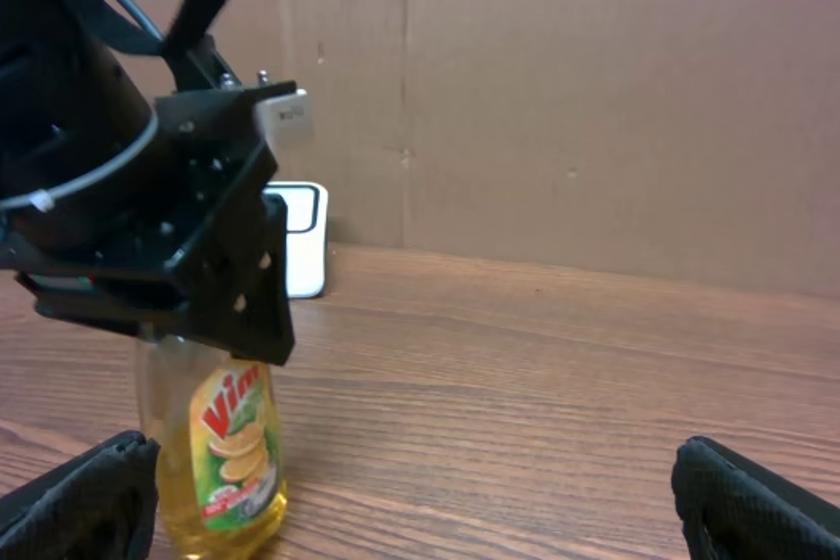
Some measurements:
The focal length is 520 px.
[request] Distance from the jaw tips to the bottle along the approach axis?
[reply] 96 mm.
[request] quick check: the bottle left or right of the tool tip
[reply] Left.
